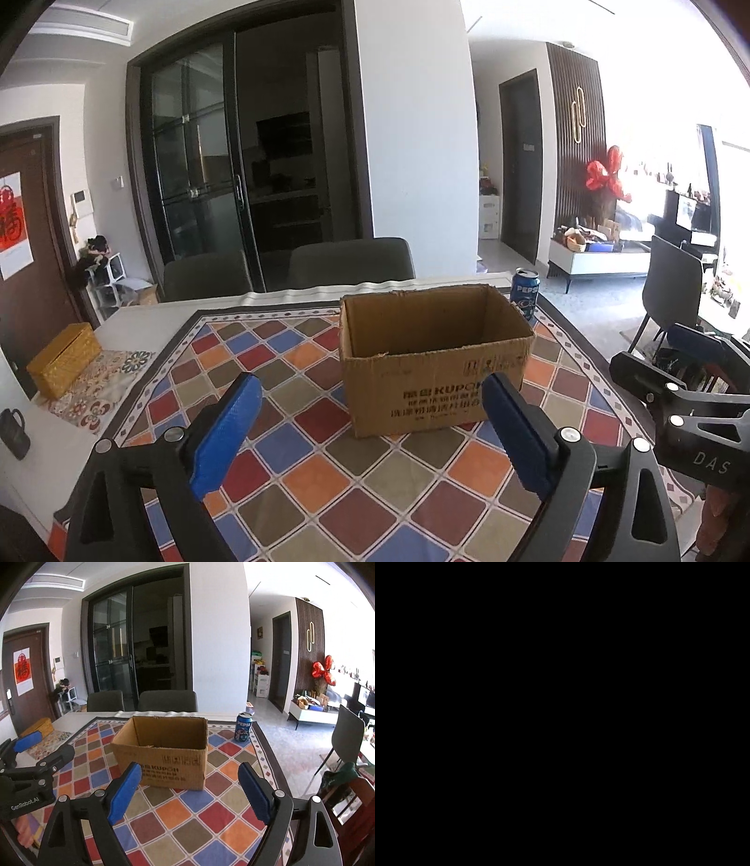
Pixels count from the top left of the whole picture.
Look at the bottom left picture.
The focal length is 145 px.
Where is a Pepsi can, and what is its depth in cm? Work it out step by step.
Position in the image: (243, 726)
Endpoints: (241, 742), (245, 711)
Span in the image = √((245 - 241)² + (742 - 711)²) = 31 px
Real span ≈ 12.0 cm
Depth = focal length · real span / span in the image = 145 · 12.0 / 31 = 56.1 cm
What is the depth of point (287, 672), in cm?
243.6
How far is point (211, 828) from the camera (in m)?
0.261
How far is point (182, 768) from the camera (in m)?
0.315
